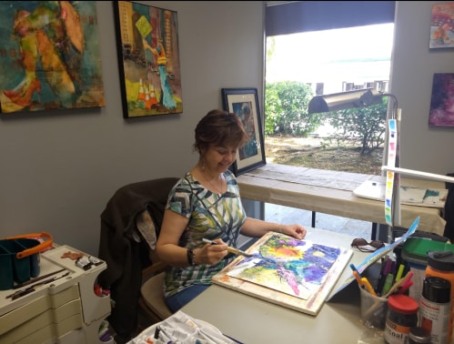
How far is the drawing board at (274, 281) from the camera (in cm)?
93.4
